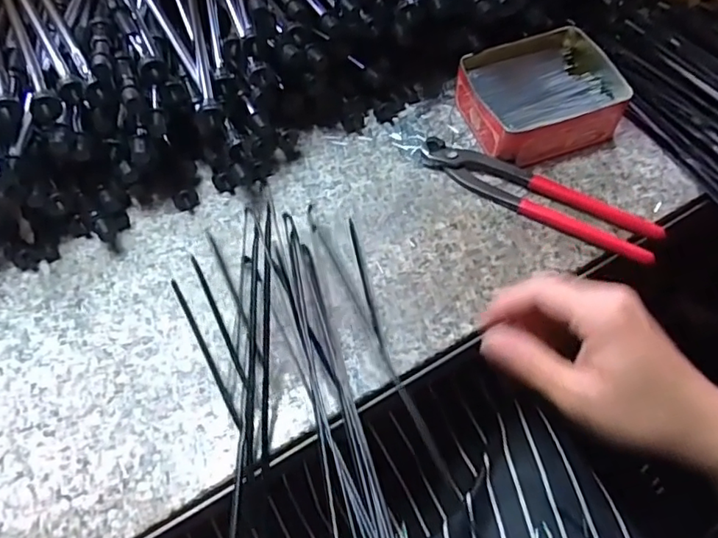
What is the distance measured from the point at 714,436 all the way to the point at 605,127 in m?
0.28

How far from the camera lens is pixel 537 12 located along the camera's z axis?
455 millimetres

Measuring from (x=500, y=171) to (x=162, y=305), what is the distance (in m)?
0.29

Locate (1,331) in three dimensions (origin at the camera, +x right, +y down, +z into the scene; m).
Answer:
(-0.263, 0.045, 0.424)

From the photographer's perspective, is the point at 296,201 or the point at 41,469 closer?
the point at 41,469

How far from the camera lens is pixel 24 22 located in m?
0.45

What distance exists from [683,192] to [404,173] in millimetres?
231

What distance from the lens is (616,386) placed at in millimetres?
283

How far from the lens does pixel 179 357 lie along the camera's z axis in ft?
1.34

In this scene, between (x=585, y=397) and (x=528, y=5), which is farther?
(x=528, y=5)

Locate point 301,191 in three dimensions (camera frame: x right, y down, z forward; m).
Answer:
(-0.049, -0.066, 0.476)

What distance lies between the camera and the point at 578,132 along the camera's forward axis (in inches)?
18.56

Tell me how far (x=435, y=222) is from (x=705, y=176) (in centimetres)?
22.8

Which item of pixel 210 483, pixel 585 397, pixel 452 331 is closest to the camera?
pixel 585 397

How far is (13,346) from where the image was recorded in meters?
0.42

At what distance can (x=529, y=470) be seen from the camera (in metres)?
0.51

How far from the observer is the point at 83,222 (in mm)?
457

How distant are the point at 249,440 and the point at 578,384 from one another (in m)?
0.20

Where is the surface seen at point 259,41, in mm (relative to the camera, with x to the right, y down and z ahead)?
(-74, -170, 415)

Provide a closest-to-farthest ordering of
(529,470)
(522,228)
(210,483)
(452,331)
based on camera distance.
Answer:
1. (210,483)
2. (452,331)
3. (522,228)
4. (529,470)

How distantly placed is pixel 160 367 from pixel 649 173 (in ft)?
1.38

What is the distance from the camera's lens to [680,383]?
0.29 meters

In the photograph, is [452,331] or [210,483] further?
[452,331]
